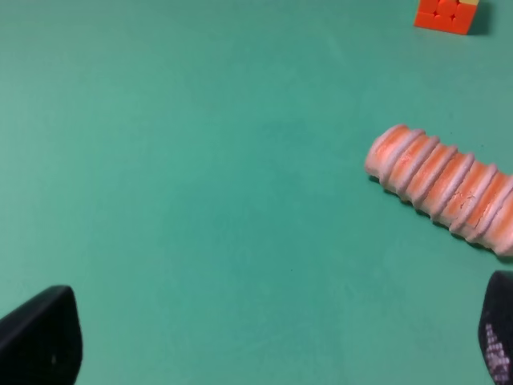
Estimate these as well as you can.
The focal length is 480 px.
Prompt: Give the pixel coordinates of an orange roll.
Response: 445,187

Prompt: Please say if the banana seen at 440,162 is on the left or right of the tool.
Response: I'd need a view that shows the banana, and this one doesn't.

